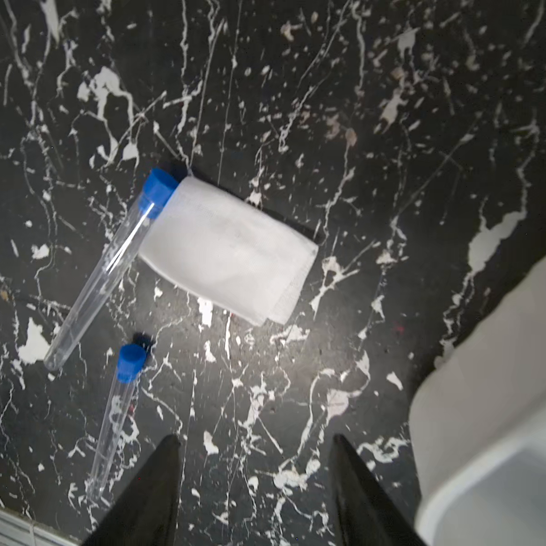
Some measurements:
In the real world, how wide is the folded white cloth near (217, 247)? about 0.054 meters
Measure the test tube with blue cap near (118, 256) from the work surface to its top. about 0.016 meters
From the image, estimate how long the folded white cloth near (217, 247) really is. about 0.082 meters
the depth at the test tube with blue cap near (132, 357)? about 0.192 meters
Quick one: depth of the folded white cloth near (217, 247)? about 0.158 meters
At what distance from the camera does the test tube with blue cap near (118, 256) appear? about 0.180 meters
